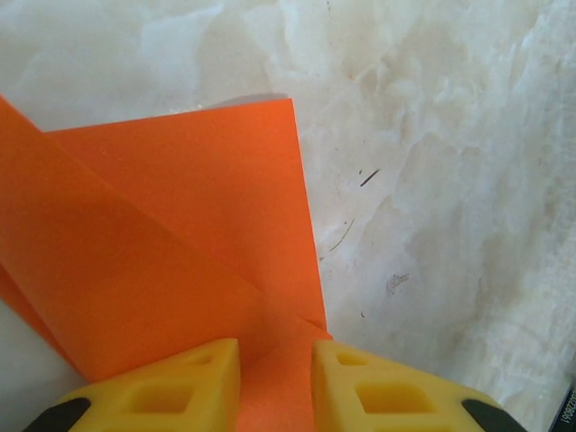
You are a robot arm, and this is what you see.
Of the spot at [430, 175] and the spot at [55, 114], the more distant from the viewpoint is the spot at [430, 175].
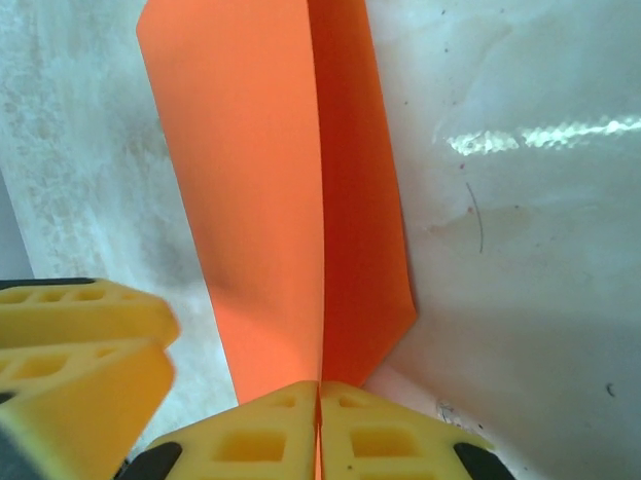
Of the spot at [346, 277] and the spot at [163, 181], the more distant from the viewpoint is the spot at [163, 181].
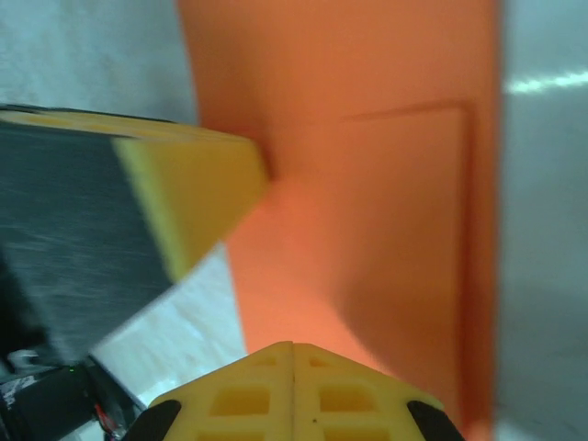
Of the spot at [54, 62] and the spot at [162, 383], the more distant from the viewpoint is the spot at [162, 383].
